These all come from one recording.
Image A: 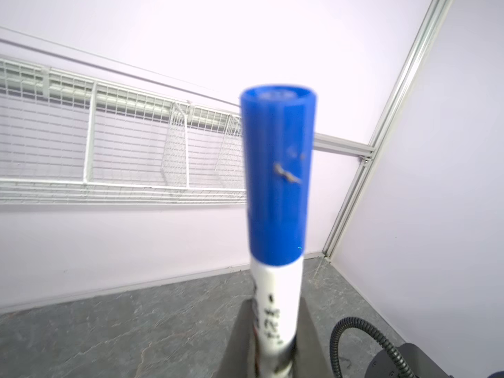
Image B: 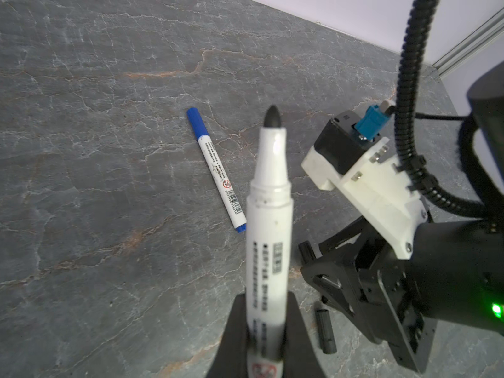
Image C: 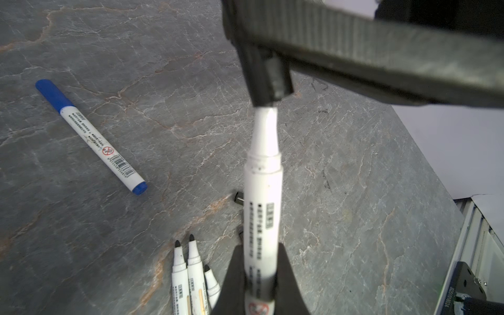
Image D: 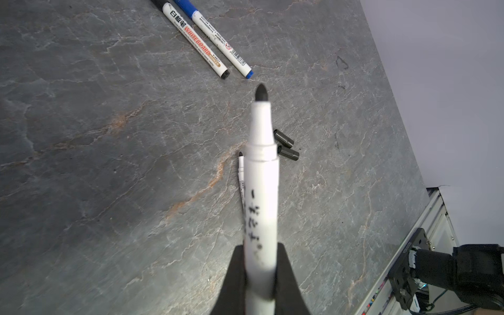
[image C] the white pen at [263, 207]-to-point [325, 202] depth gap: 8 in
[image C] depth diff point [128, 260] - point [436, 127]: -12 in
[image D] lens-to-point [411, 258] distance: 15 in
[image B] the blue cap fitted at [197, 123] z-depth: 9 in
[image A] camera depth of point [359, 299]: 28 in
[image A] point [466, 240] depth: 22 in
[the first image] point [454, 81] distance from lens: 24 in
